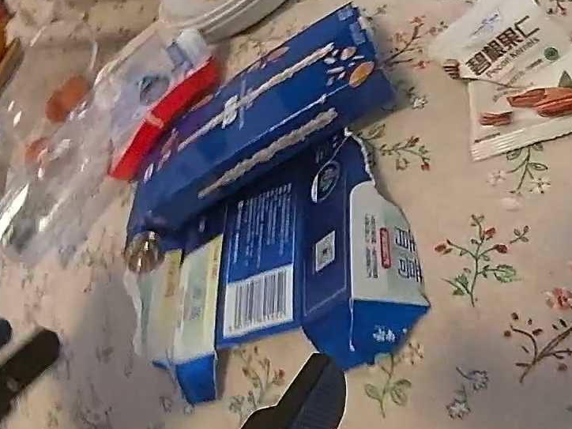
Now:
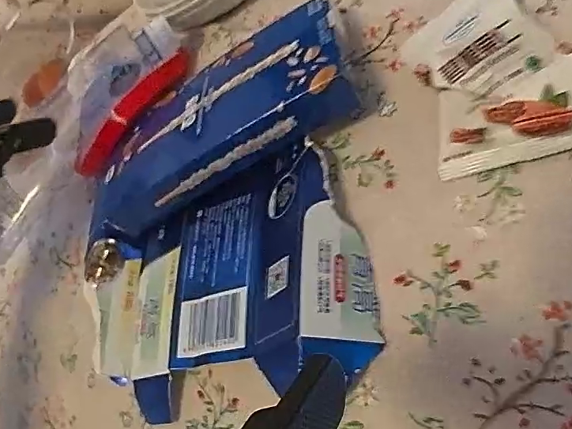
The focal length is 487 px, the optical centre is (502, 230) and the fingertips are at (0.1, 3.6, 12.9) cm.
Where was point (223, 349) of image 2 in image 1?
[270, 323]
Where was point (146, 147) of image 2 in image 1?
[185, 145]
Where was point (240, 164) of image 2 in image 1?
[283, 155]
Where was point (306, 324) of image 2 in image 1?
[356, 288]
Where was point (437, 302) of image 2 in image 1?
[476, 265]
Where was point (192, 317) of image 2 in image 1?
[238, 298]
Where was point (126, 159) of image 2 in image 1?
[166, 158]
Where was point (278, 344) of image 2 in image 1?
[328, 310]
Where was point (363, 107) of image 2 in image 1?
[397, 100]
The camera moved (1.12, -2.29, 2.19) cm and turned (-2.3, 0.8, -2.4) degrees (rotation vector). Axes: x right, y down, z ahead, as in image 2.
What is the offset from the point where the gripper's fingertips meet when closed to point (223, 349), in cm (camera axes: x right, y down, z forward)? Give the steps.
In image 1: (270, 323)
Lens distortion: too large to triangulate
Depth ~ 19.2 cm
Right of the camera ~ -12.8 cm
Down from the camera ~ 5.5 cm
From the fingertips = (right, down, depth) - fingertips = (-12.8, 5.5, 19.2) - (0.1, 3.6, 12.9) = (-12.9, 1.9, 6.3) cm
Is that point where the fingertips would close? no
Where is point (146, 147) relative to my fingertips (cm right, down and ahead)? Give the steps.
In image 1: (185, 145)
Lens distortion: noticeable, but triangulation still works here
Without the rotation = (185, 145) rotated by (2.3, -0.8, 2.4) degrees = (177, 110)
Shift in y = 110 - 147 = -37 px
Pixels from centre = 110 - 230 = -120 px
Depth = (focal length * move down - pixels from centre * move ahead) / shift = (487 * (-2.29) - (-120) * 2.19) / (-37) = (-1115.23 - (-262.8)) / (-37) = -852.43 / (-37) = 23.0 cm
Right of the camera ~ -21.2 cm
Down from the camera ~ -5.0 cm
From the fingertips = (right, down, depth) - fingertips = (-21.2, -5.0, 23.0) - (0.1, 3.6, 12.9) = (-21.3, -8.6, 10.1) cm
Is that point where the fingertips would close? no
